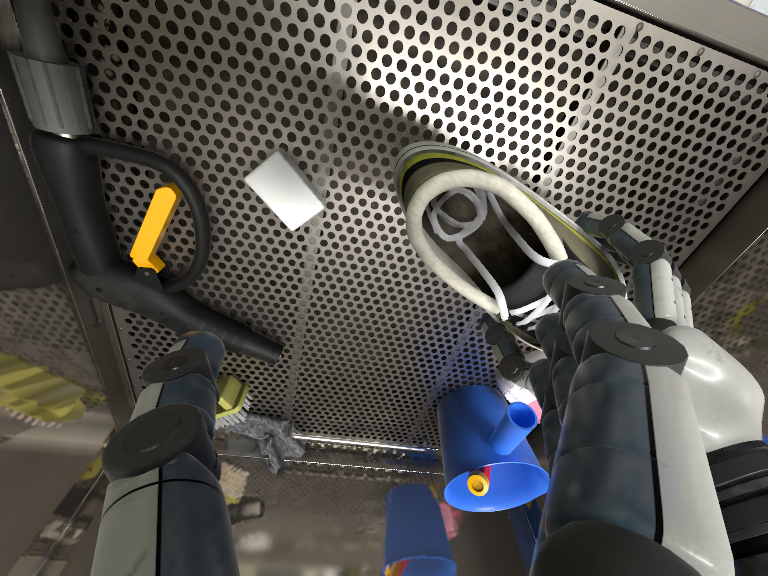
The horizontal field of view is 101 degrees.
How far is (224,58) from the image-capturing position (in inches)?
9.88

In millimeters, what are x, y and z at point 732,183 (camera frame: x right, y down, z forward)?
(363, -109, 327)

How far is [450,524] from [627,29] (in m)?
0.66

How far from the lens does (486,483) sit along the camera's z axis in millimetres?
359

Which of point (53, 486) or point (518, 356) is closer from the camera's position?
point (518, 356)

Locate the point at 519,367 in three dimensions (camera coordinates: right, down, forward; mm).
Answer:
(108, 63, 250)

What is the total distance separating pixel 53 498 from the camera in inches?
14.39

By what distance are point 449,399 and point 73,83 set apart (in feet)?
1.73

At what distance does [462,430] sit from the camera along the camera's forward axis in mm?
431

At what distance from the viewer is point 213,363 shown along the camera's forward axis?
0.395 ft

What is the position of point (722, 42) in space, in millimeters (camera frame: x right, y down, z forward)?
(279, -202, 259)

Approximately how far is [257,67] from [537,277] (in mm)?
269

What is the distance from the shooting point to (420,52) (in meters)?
0.25

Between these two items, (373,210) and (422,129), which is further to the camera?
(373,210)

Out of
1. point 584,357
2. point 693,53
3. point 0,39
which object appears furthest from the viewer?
point 693,53

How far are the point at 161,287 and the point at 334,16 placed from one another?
30.1 centimetres

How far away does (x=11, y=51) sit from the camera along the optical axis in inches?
8.76

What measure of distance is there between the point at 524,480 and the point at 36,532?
1.960ft

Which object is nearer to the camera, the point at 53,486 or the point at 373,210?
the point at 373,210

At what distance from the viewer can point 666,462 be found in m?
0.04

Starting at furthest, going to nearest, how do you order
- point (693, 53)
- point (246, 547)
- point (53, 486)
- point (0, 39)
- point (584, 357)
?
1. point (246, 547)
2. point (53, 486)
3. point (693, 53)
4. point (0, 39)
5. point (584, 357)

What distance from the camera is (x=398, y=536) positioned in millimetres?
482

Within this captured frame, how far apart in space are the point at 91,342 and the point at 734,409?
566 millimetres
